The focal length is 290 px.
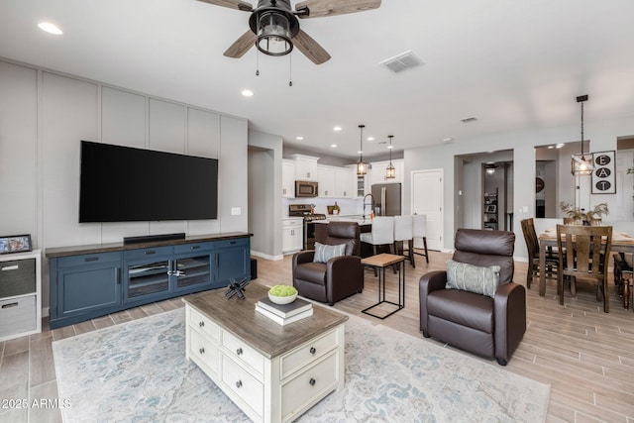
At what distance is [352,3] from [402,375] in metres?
2.54

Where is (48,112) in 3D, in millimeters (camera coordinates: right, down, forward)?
(-3060, -1127, 3246)

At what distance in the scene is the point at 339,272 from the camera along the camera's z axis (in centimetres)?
360

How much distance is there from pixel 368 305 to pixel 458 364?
1392 mm

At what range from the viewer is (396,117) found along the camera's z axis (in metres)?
4.99

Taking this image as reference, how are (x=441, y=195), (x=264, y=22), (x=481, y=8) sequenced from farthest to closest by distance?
1. (x=441, y=195)
2. (x=481, y=8)
3. (x=264, y=22)

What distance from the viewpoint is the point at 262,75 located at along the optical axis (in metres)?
3.37

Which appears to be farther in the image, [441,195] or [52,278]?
[441,195]

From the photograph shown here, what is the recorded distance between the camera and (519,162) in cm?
592

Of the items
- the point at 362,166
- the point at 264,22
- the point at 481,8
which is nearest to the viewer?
the point at 264,22

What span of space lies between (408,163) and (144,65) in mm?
6409

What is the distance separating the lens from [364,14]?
7.46 ft

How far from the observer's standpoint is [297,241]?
23.7ft

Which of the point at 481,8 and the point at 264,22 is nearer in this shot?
the point at 264,22

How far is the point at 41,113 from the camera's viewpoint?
3205 mm

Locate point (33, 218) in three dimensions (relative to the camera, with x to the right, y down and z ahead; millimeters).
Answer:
(-3134, 77, 3150)

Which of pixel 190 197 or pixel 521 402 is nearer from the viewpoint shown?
pixel 521 402

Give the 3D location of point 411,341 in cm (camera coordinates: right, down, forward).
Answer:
(88, 121, 266)

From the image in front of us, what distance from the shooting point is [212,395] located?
1.94 meters

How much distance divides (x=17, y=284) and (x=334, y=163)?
753cm

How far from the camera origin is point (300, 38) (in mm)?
2016

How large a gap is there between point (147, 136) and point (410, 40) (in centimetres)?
353

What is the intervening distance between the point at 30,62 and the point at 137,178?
1541 millimetres
